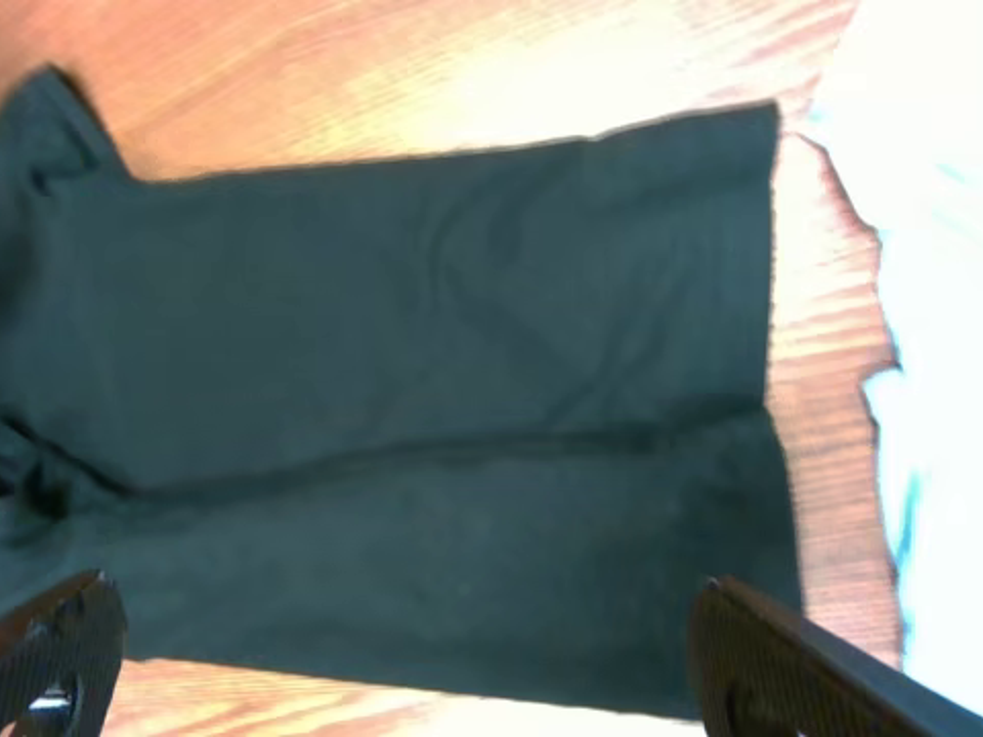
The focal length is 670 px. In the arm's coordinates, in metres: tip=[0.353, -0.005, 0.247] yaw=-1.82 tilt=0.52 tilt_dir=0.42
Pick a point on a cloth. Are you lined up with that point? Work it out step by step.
Cloth: at (932, 121)
Going straight down, the gripper lands at: (574, 421)
Offset right in the picture ≈ 0.144 m
Offset up in the picture ≈ 0.132 m
Picture right, in the arm's axes = (cos(yaw), sin(yaw)) = (cos(-1.82), sin(-1.82)) = (-0.247, -0.969)
Picture up, in the arm's axes = (-sin(yaw), cos(yaw)) = (0.969, -0.247)
Move = offset right × picture right + offset up × picture up = 0.144 × (-0.247, -0.969) + 0.132 × (0.969, -0.247) = (0.092, -0.172) m
Target = tip + move = (0.353, -0.005) + (0.092, -0.172) = (0.445, -0.177) m
Length of the move = √(0.092² + (-0.172)²) = 0.195 m
Lined up (within 0.02 m)? 0.195 ≥ 0.02, so no
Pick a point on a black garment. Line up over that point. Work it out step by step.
Black garment: at (351, 398)
Going straight down, the gripper lands at: (574, 421)
Offset right in the picture ≈ -0.125 m
Offset up in the picture ≈ 0.007 m
Picture right, in the arm's axes = (cos(yaw), sin(yaw)) = (cos(-1.82), sin(-1.82)) = (-0.247, -0.969)
Picture up, in the arm's axes = (-sin(yaw), cos(yaw)) = (0.969, -0.247)
Move = offset right × picture right + offset up × picture up = -0.125 × (-0.247, -0.969) + 0.007 × (0.969, -0.247) = (0.038, 0.119) m
Target = tip + move = (0.353, -0.005) + (0.038, 0.119) = (0.391, 0.114) m
Length of the move = √(0.038² + 0.119²) = 0.125 m
Lined up before the move (within 0.02 m)? 0.125 ≥ 0.02, so no
